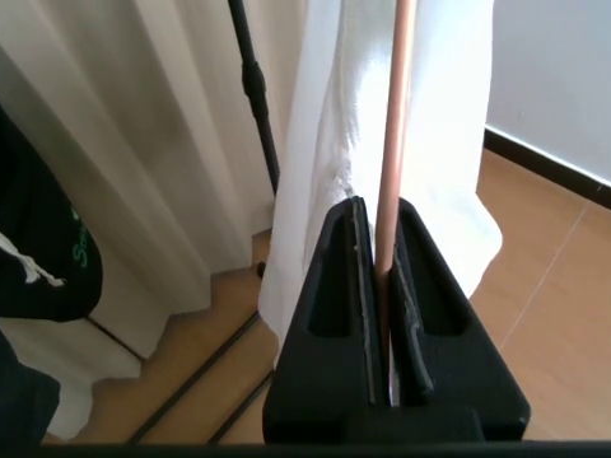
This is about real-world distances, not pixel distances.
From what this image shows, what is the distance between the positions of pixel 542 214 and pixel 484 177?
260 millimetres

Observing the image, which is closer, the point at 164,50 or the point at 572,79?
the point at 164,50

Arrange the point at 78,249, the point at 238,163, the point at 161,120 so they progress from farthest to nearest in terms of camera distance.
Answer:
the point at 238,163 > the point at 161,120 > the point at 78,249

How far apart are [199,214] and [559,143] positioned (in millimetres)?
1230

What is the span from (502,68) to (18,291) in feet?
4.92

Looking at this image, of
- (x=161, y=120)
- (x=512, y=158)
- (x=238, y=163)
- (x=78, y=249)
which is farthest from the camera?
(x=512, y=158)

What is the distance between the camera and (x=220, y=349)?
1219mm

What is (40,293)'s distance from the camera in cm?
52.8

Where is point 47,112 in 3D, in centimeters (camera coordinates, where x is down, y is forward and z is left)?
(-17.9, 66.2, 39.4)

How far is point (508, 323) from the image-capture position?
118.5cm

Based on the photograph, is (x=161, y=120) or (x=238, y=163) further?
(x=238, y=163)

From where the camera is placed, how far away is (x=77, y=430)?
109.5 cm

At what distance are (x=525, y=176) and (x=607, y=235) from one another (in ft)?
1.20

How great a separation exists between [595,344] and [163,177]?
1.24 meters

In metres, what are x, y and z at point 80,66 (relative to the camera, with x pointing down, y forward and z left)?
(-0.267, 0.702, 0.366)

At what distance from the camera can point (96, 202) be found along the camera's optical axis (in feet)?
2.72

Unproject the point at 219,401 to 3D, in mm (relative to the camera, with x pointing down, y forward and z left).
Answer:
(468, 1139, 231)

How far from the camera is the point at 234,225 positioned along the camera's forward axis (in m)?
1.20

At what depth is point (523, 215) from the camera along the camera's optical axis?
1.42 meters

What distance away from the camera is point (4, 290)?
48.1 centimetres

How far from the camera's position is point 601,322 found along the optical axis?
1140 mm

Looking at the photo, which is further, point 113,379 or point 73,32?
point 113,379

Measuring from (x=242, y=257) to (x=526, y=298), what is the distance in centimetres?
89.2
